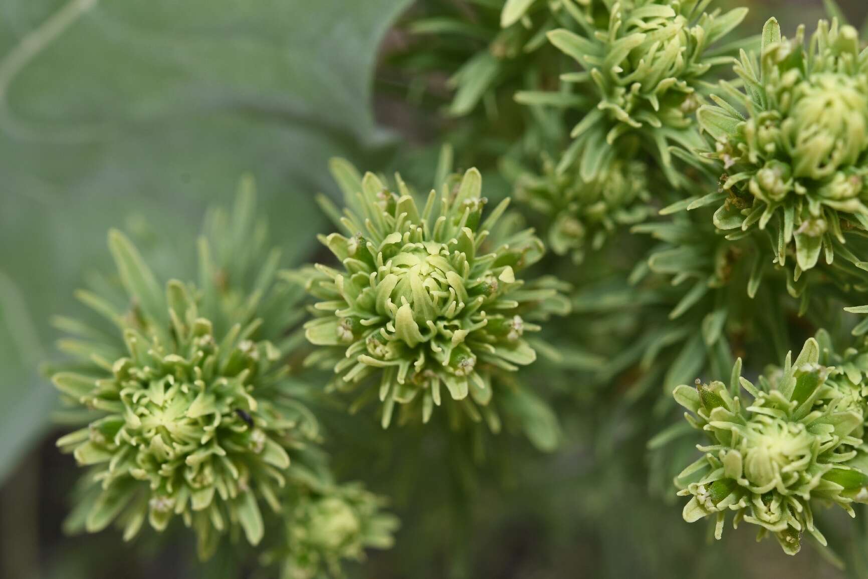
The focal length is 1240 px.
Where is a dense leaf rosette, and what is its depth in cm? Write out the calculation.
Position in the image: (186, 392)
Edges: (162, 528), (243, 194)
Span in pixels = sqrt((243 - 162)^2 + (528 - 194)^2) = 344 px
Physical span: about 5.8 cm
Distance = focal length * physical span / span in pixels = 1240 * 5.8 / 344 = 20.9 cm
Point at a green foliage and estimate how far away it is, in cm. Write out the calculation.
Position in the image: (425, 299)
Edges: (371, 174), (475, 421)
Span in pixels = sqrt((475 - 371)^2 + (421 - 174)^2) = 268 px
Physical span: about 4.3 cm
Distance = focal length * physical span / span in pixels = 1240 * 4.3 / 268 = 19.9 cm
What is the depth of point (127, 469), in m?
0.20
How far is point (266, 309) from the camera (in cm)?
22.5
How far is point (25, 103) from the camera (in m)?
0.28
